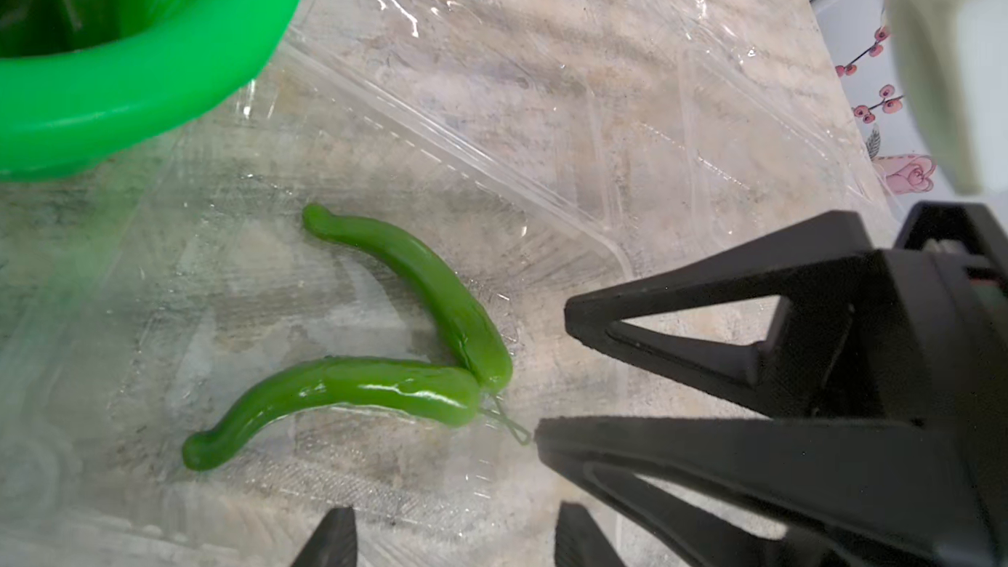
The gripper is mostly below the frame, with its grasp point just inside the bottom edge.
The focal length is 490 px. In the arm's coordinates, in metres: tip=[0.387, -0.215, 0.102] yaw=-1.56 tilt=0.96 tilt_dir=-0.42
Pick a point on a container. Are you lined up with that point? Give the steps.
Container: at (216, 295)
Where the gripper would land if it went straight down: (324, 503)
Offset right in the picture ≈ -0.043 m
Offset up in the picture ≈ 0.063 m
Picture right, in the arm's axes = (cos(yaw), sin(yaw)) = (cos(-1.56), sin(-1.56)) = (0.011, -1.000)
Picture up, in the arm's axes = (-sin(yaw), cos(yaw)) = (1.000, 0.011)
Move = offset right × picture right + offset up × picture up = -0.043 × (0.011, -1.000) + 0.063 × (1.000, 0.011) = (0.063, 0.044) m
New position = tip + move = (0.387, -0.215) + (0.063, 0.044) = (0.450, -0.171) m
Length of the move = √(0.063² + 0.044²) = 0.077 m
Lined up (within 0.02 m)? 0.077 ≥ 0.02, so no
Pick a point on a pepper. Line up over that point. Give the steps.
Pepper: at (405, 386)
Where the gripper would land if it went straight down: (324, 503)
Offset right in the picture ≈ 0.011 m
Offset up in the picture ≈ 0.034 m
Picture right, in the arm's axes = (cos(yaw), sin(yaw)) = (cos(-1.56), sin(-1.56)) = (0.011, -1.000)
Picture up, in the arm's axes = (-sin(yaw), cos(yaw)) = (1.000, 0.011)
Move = offset right × picture right + offset up × picture up = 0.011 × (0.011, -1.000) + 0.034 × (1.000, 0.011) = (0.034, -0.011) m
New position = tip + move = (0.387, -0.215) + (0.034, -0.011) = (0.421, -0.226) m
Length of the move = √(0.034² + (-0.011)²) = 0.036 m
Lined up before the move (within 0.02 m)? 0.036 ≥ 0.02, so no
